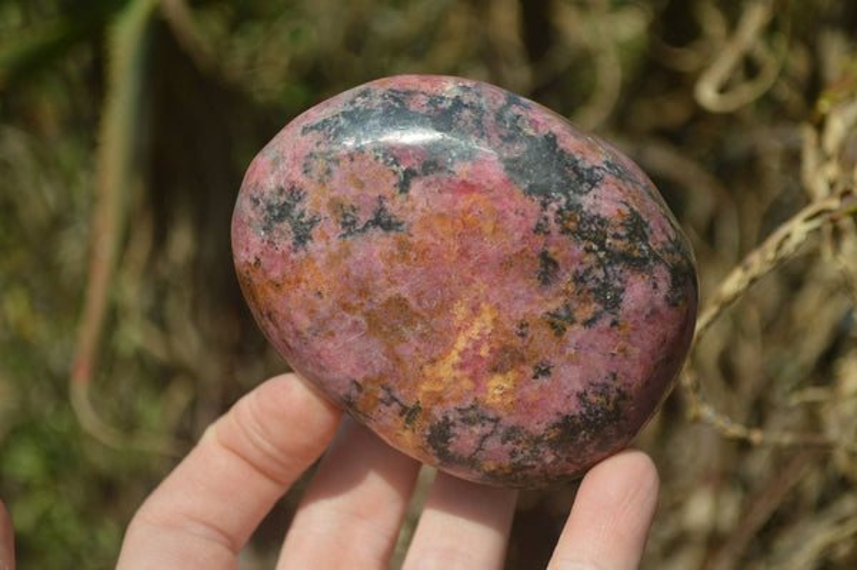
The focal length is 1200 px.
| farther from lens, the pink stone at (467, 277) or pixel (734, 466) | Pixel (734, 466) |
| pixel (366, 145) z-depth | 0.202 m |
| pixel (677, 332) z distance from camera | 0.204 m |
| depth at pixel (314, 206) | 0.204 m |
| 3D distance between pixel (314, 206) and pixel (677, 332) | 0.065 m |
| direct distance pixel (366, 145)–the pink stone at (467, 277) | 0.028 m |
